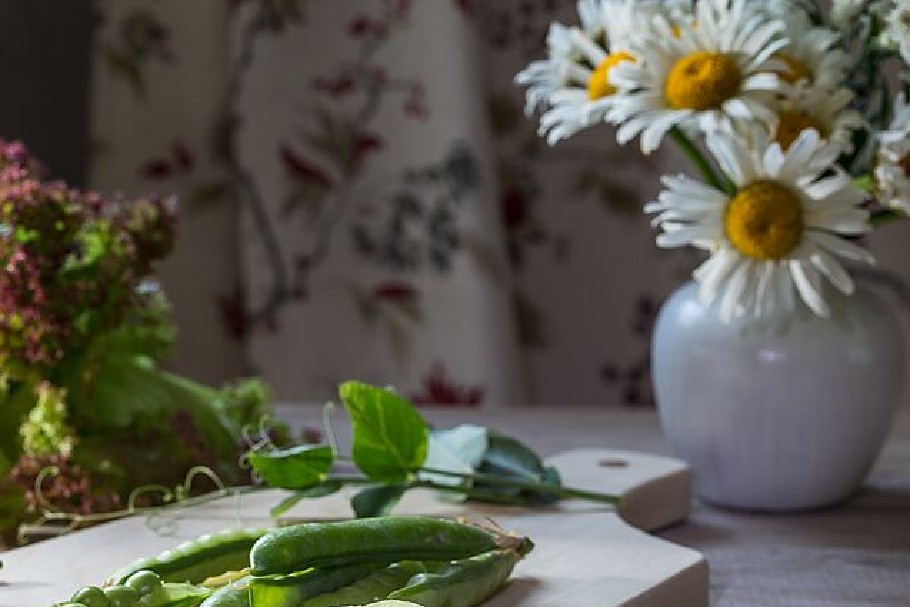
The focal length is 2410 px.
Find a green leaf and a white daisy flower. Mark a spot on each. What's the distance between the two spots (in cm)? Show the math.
Green leaf: at (385, 433), depth ≈ 78.2 cm
White daisy flower: at (767, 224), depth ≈ 79.1 cm
Offset across the image ≈ 14.3 cm
Depth offset = 79.1 - 78.2 = 0.9 cm
Total distance = √(offset across the image² + depth offset²) = √(14.3² + 0.9²) = 14.3 cm
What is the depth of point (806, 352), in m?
0.839
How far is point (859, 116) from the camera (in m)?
0.802
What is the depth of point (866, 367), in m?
0.845
